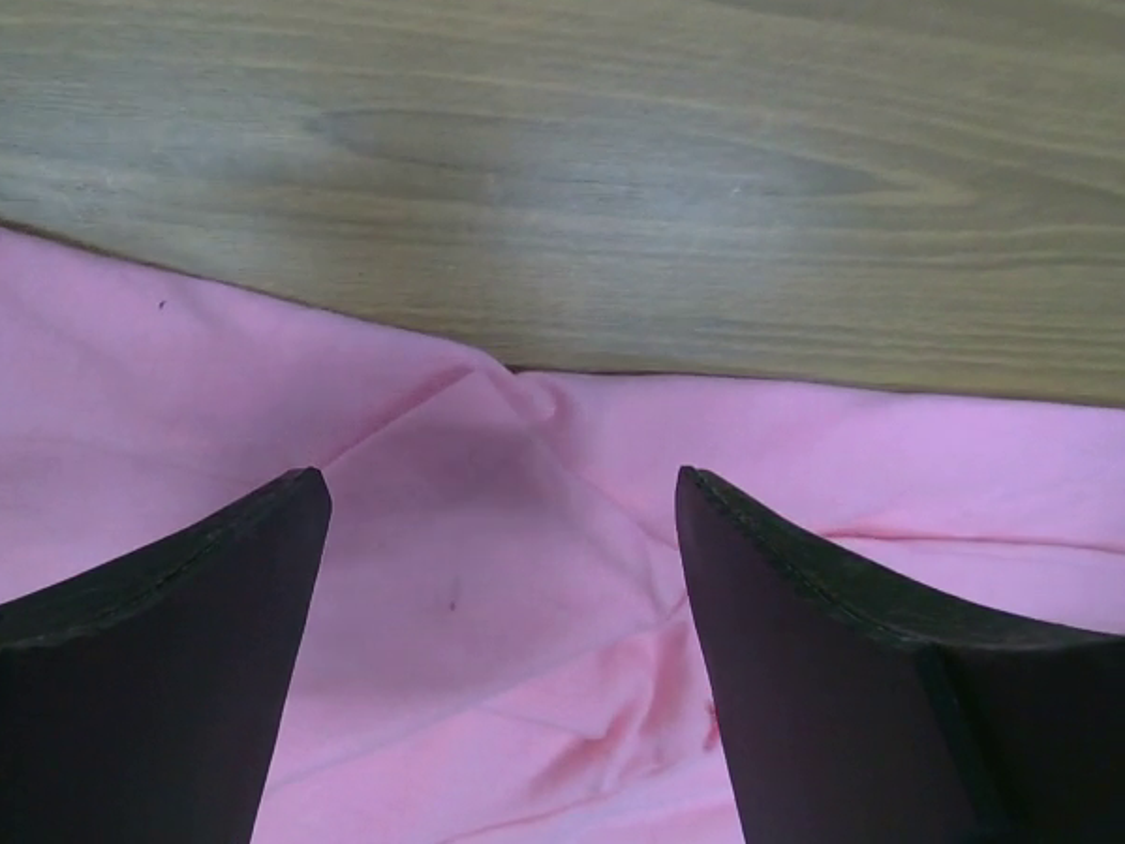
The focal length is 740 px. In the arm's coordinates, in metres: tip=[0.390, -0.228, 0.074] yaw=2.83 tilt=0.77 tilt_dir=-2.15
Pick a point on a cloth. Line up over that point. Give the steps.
Cloth: pixel (500, 685)
Going straight down, the gripper lands at: (469, 445)
Offset right in the image ≈ 0.007 m
Offset up in the image ≈ -0.064 m
Image right, in the arm's axes = (cos(yaw), sin(yaw)) = (cos(2.83), sin(2.83)) = (-0.952, 0.307)
Image up, in the arm's axes = (-sin(yaw), cos(yaw)) = (-0.307, -0.952)
Move = offset right · image right + offset up · image up = 0.007 · (-0.952, 0.307) + (-0.064) · (-0.307, -0.952) = (0.013, 0.063) m
New position = tip + move = (0.390, -0.228) + (0.013, 0.063) = (0.403, -0.165) m
Length of the move = √(0.013² + 0.063²) = 0.064 m
Already lined up (within 0.02 m)? 0.064 ≥ 0.02, so no
